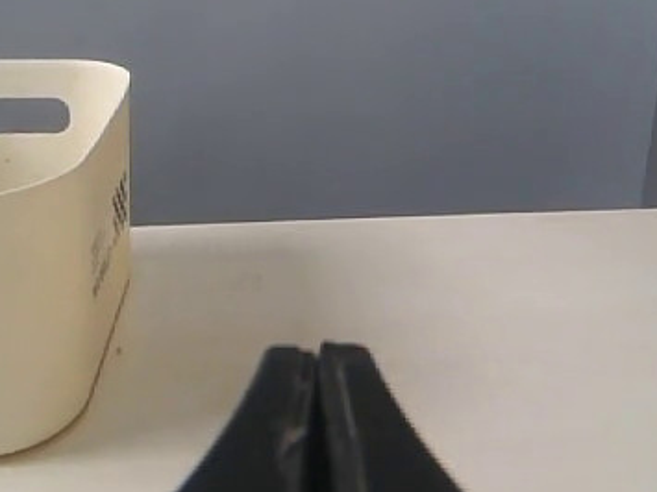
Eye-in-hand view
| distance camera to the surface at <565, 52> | 95.9 cm. |
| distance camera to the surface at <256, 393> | 10.3 cm. |
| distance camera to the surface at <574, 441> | 46.6 cm. |
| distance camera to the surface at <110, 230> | 51.3 cm. |
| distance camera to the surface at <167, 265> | 63.5 cm. |
